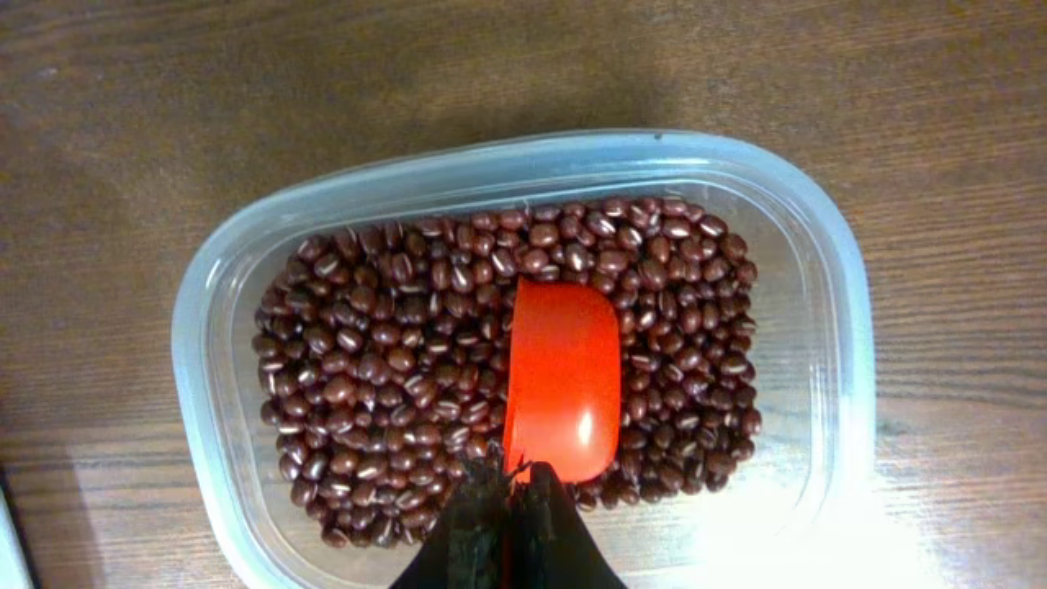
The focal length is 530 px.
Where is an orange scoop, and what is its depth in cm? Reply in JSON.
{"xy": [565, 362], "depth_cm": 12.8}
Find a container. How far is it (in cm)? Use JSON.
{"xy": [692, 540], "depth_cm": 20.3}
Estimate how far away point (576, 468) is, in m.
0.13
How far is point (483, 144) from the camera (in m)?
0.19
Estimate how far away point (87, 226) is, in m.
0.20
